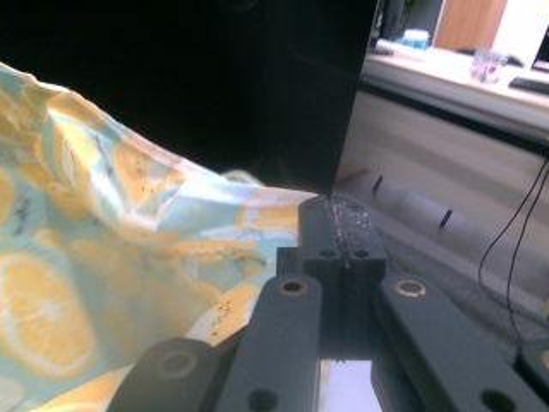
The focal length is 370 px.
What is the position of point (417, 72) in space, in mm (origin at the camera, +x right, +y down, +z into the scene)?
(534, -495, 1355)

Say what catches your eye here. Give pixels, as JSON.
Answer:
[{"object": "cloth", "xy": [35, 258]}]

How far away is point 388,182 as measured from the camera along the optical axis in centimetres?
217.1

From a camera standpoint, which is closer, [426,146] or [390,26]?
[426,146]

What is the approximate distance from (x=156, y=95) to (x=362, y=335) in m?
1.258

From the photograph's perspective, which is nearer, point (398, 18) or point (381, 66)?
point (381, 66)

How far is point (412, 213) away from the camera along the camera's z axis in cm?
192.3

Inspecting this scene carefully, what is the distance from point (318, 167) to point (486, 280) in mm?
843

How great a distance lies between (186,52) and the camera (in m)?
1.215

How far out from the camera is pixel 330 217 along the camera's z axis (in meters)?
0.110

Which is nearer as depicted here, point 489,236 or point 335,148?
point 335,148

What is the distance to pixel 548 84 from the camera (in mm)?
1263

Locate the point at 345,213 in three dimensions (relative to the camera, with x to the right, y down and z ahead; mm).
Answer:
(22, 2, 113)

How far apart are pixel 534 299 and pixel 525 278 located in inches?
4.90

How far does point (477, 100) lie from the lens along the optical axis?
122.8cm

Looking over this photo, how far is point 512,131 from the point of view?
0.924 meters

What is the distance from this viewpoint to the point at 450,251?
167.2 centimetres

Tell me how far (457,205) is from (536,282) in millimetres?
478
